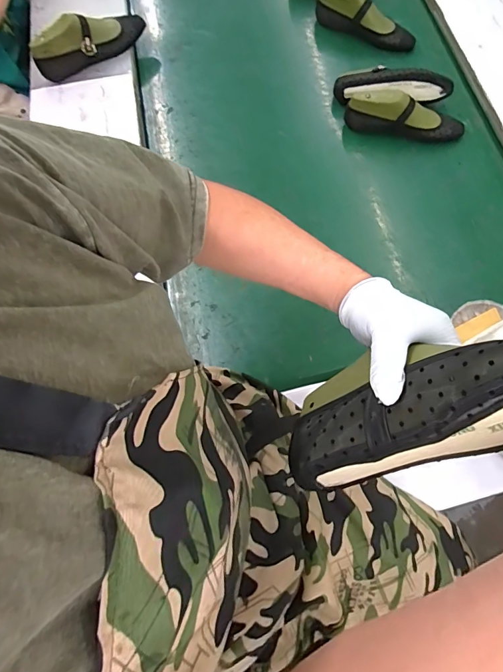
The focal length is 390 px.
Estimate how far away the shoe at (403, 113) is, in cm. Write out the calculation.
Opposite edges: (345, 108), (464, 126)
Real size across the view ≈ 29.3 cm
Apparent size = √((464 − 345)² + (126 − 108)²) = 120 px
Distance from the camera = focal length × real size / apparent size = 390 × 29.3 / 120 = 95.2 cm
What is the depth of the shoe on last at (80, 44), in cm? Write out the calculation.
Opposite edges: (35, 66), (140, 16)
Real size across the view ≈ 29.4 cm
Apparent size = √((140 − 35)² + (66 − 16)²) = 116 px
Distance from the camera = focal length × real size / apparent size = 390 × 29.4 / 116 = 98.8 cm
